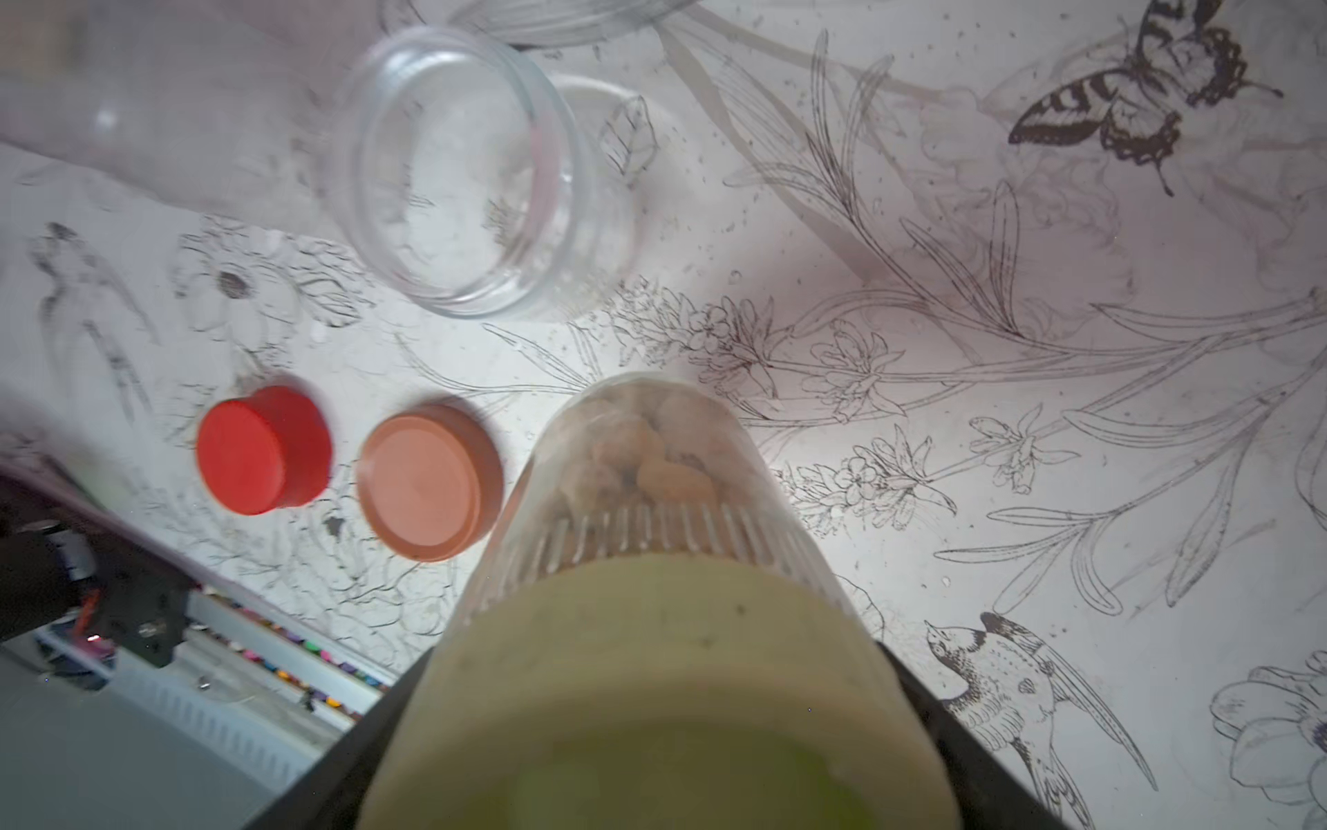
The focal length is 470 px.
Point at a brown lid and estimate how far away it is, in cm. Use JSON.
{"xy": [430, 468], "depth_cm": 25.8}
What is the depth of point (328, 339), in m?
0.28
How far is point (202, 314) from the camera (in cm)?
29.9
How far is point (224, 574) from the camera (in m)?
0.33
